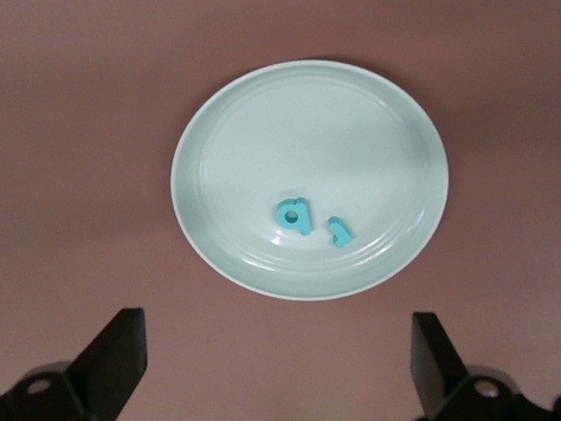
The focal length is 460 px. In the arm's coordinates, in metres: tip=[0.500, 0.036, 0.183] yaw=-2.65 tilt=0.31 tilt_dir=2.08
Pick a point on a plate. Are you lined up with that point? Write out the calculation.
Plate: pixel (318, 136)
Where the gripper would land: (292, 133)
Error right in the image ≈ 0.019 m
Error up in the image ≈ -0.003 m
Image right, in the arm's axes = (cos(yaw), sin(yaw)) = (cos(-2.65), sin(-2.65)) = (-0.882, -0.472)
Image up, in the arm's axes = (-sin(yaw), cos(yaw)) = (0.472, -0.882)
Move = error right * image right + error up * image up = 0.019 * (-0.882, -0.472) + (-0.003) * (0.472, -0.882) = (-0.018, -0.006) m
New position = tip + move = (0.500, 0.036) + (-0.018, -0.006) = (0.482, 0.030) m
Length of the move = sqrt((-0.018)^2 + (-0.006)^2) = 0.019 m
Lined up (within 0.02 m)? 0.019 < 0.02, so yes
